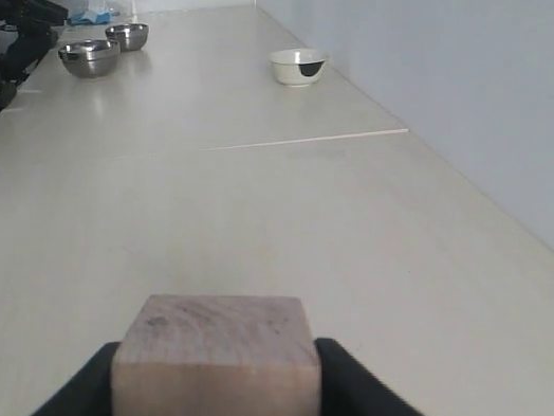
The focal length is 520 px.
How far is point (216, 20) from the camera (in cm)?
181.6
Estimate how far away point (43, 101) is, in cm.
111.5
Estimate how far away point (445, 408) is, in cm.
37.7
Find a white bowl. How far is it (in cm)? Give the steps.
Location: (298, 68)
Opposite edges: (273, 67), (324, 67)
Apparent size = 324 - 273 = 51 px
Actual size ≈ 10.4 cm
Depth = focal length · actual size / apparent size = 520 · 10.4 / 51 = 106.0 cm
